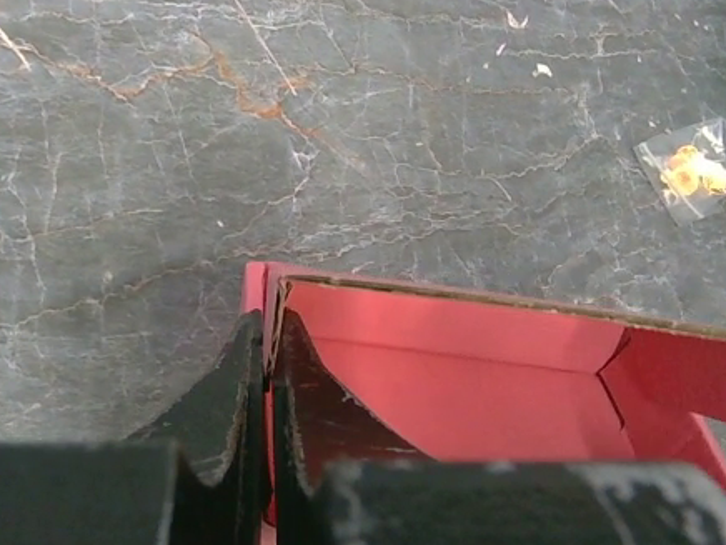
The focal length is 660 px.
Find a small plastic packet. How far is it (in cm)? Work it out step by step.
Location: (685, 160)
Opposite edges: (677, 131), (703, 217)
Span in pixels = sqrt((703 - 677)^2 + (217 - 131)^2) = 90 px
True span ≈ 4.1 cm
Distance from the camera = focal length * true span / span in pixels = 660 * 4.1 / 90 = 30.1 cm
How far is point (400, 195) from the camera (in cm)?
24.0
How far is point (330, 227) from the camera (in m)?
0.226
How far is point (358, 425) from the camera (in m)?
0.087
